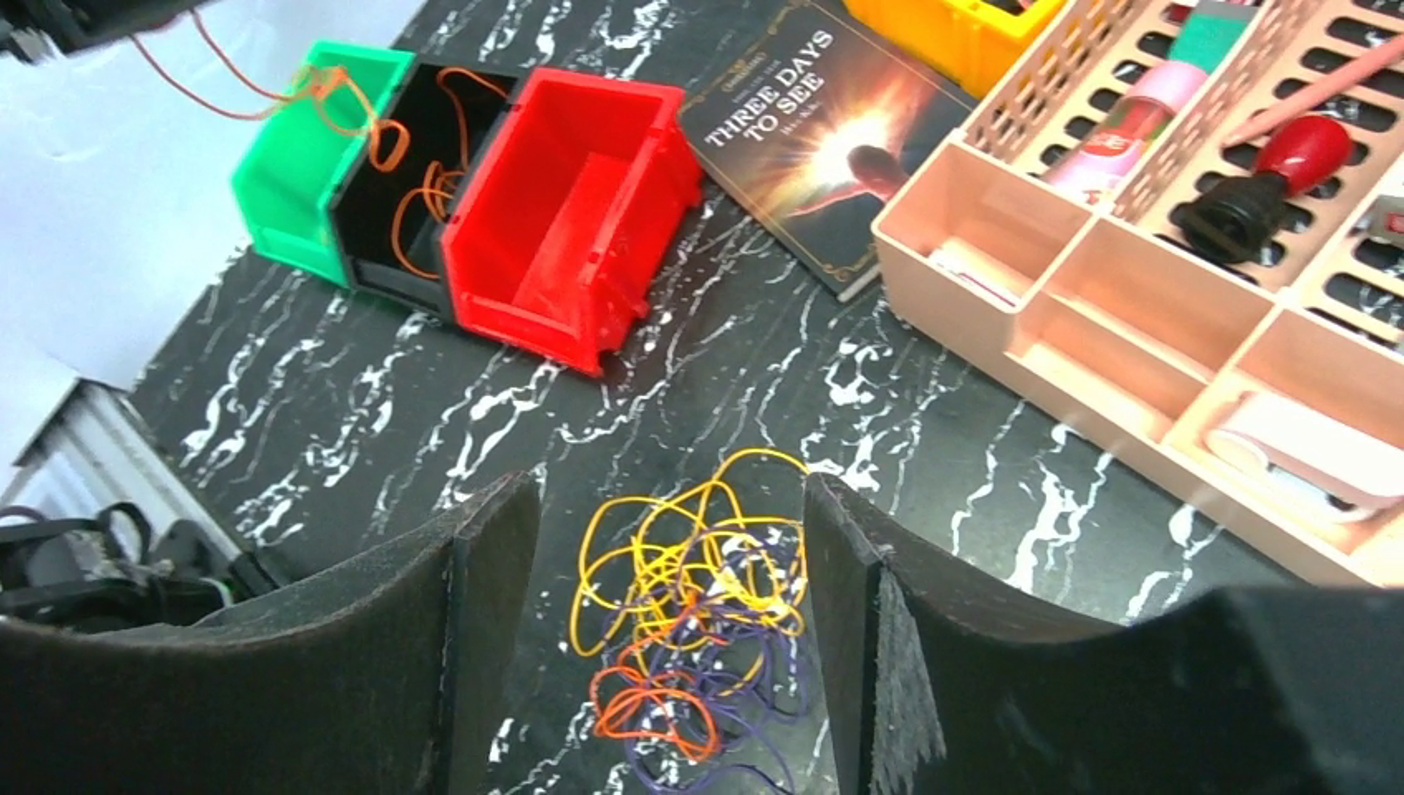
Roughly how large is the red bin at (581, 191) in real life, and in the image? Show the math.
True size ≈ 18.7 cm
Edges: (511, 344), (632, 82)
Apparent size = sqrt((632 - 511)^2 + (344 - 82)^2) = 289 px
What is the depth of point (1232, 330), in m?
0.316
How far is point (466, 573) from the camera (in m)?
0.104
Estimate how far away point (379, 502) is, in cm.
51.3
